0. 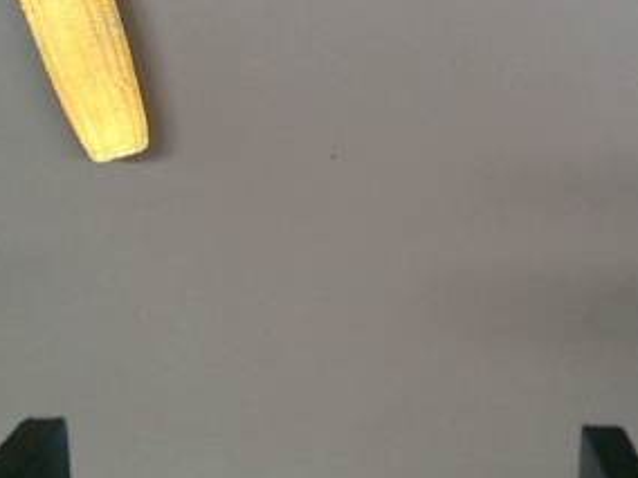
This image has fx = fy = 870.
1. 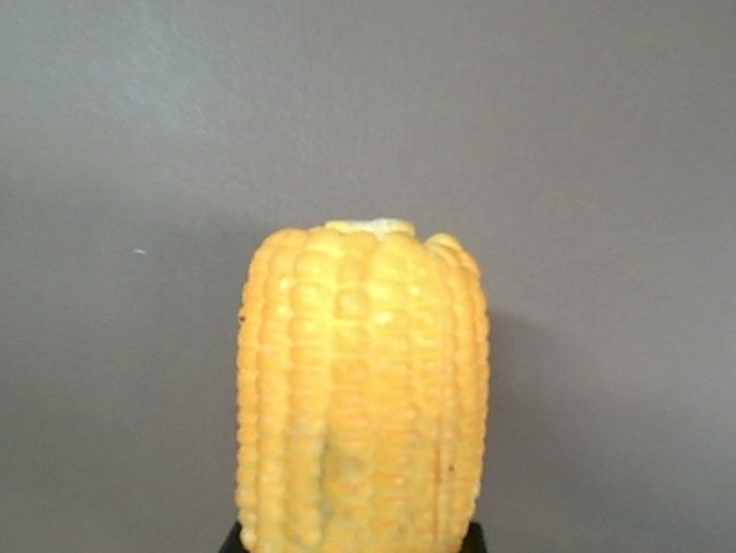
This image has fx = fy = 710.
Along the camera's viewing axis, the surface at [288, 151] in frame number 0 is 55.3 cm out.
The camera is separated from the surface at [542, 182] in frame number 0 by 55.2 cm.
